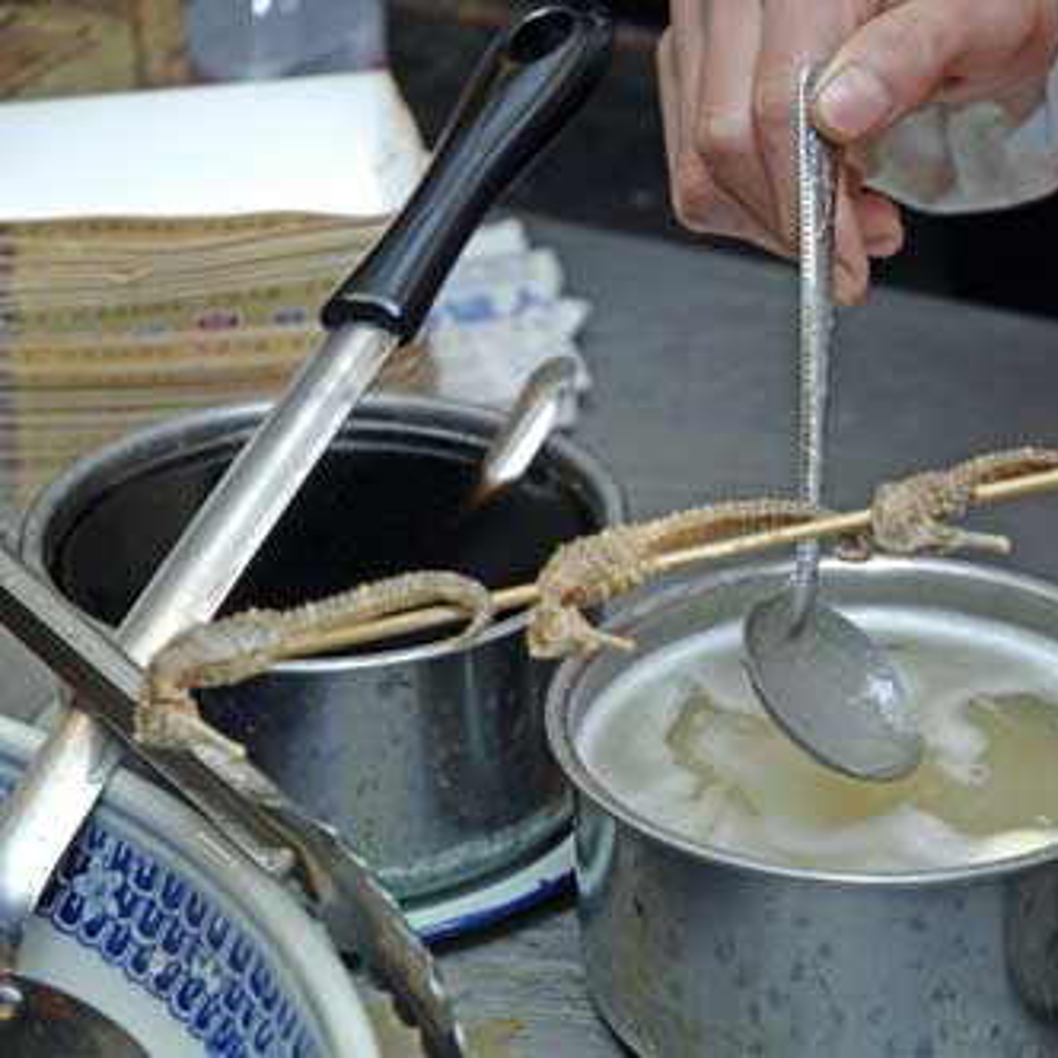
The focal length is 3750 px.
the metal spoon at pixel x=795, y=626 length (inches) = 6.8
est. distance the metal spoon at pixel x=795, y=626 to the clear broth at pixel x=941, y=814 (inches) = 2.7
